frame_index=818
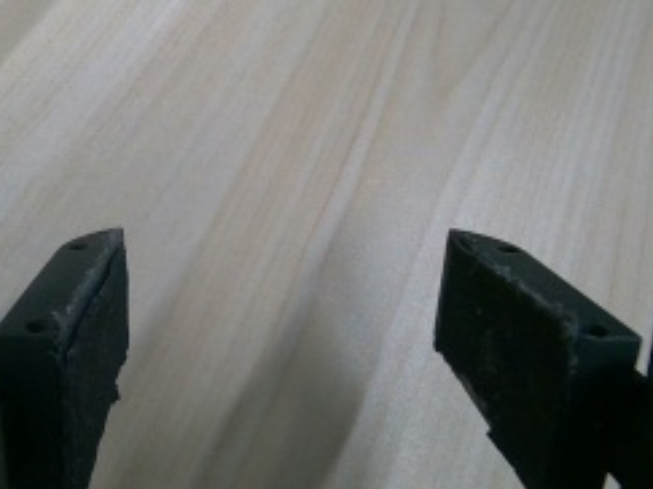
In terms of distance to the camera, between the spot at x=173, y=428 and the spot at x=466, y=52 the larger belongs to the spot at x=466, y=52.
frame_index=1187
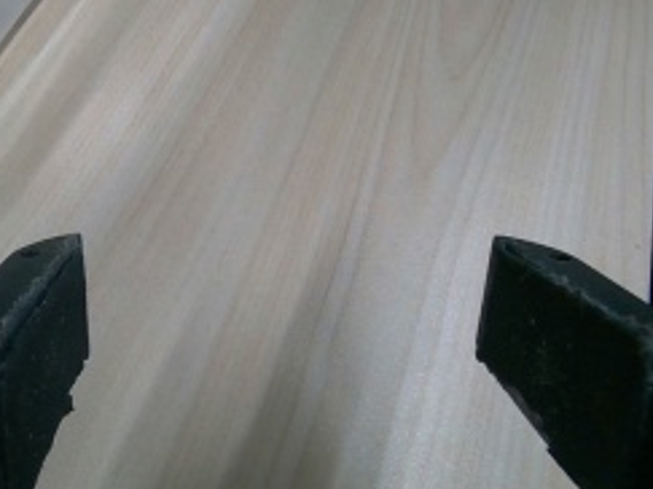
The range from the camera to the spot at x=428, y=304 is sixteen centimetres.
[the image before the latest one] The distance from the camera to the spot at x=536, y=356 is eight centimetres.
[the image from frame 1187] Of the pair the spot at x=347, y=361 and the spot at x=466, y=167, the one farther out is the spot at x=466, y=167.
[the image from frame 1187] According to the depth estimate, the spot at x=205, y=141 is sixteen centimetres from the camera.
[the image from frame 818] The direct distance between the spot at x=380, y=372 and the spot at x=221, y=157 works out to six centimetres.
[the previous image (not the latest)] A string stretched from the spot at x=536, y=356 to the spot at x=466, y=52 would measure eleven centimetres.
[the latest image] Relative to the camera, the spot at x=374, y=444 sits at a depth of fourteen centimetres.
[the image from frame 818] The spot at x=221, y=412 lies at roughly twelve centimetres from the camera.
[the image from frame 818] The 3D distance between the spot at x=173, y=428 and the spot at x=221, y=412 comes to one centimetre.
